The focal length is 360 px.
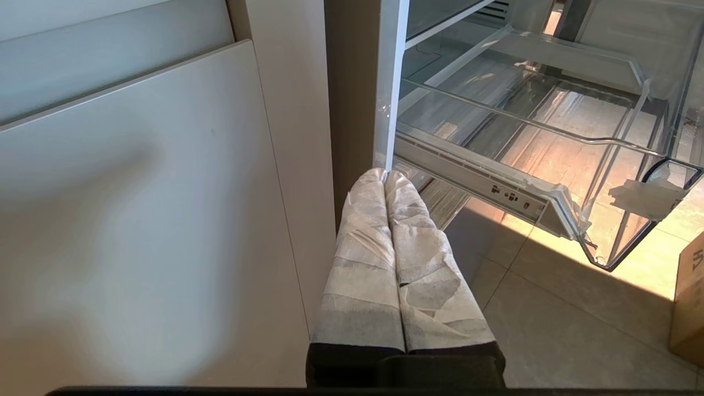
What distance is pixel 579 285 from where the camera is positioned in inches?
46.45

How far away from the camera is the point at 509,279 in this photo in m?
1.193

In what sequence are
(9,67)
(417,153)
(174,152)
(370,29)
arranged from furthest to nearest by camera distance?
(417,153) > (370,29) > (174,152) > (9,67)

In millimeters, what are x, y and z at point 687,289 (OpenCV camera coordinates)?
(1048, 267, 1109)

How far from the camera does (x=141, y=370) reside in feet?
0.778

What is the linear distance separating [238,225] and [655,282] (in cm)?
146.7

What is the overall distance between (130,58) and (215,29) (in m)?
0.046

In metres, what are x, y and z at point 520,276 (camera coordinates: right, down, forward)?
(0.568, 0.246, 1.204)

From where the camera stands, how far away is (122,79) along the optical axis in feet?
0.512

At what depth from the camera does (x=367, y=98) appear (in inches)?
12.79

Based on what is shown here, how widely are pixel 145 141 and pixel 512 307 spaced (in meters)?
1.189

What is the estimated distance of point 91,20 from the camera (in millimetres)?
138

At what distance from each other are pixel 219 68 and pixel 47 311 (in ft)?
0.480

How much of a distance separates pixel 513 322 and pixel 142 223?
3.769 ft

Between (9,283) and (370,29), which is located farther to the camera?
(370,29)

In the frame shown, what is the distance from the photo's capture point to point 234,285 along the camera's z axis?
278mm

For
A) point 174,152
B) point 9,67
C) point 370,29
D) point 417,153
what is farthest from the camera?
point 417,153

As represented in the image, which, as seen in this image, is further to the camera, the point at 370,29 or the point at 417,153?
the point at 417,153

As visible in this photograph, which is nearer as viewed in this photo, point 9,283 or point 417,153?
point 9,283

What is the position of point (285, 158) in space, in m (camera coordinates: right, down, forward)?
(-0.049, -0.033, 0.260)

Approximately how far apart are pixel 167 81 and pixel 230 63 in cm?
3.6

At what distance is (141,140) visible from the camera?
0.170m

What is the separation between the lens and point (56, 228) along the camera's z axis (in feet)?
0.517
